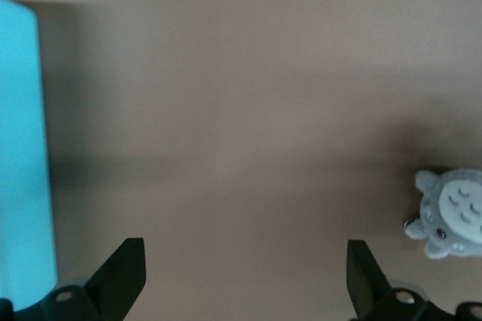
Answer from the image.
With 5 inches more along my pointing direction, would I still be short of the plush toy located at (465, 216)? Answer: Yes.
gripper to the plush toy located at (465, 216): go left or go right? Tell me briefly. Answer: Horizontally, the plush toy located at (465, 216) is offset from the gripper to the right.
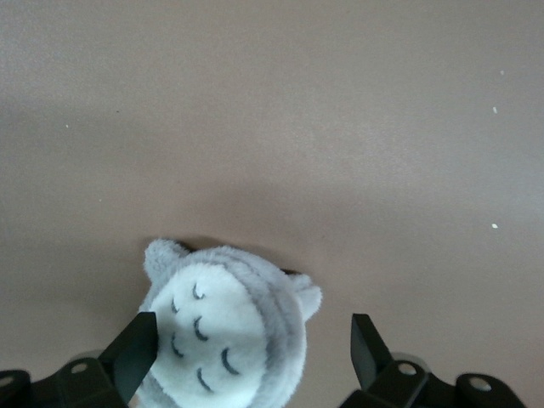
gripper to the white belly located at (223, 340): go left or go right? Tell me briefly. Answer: Horizontally, the white belly located at (223, 340) is offset from the gripper to the left.
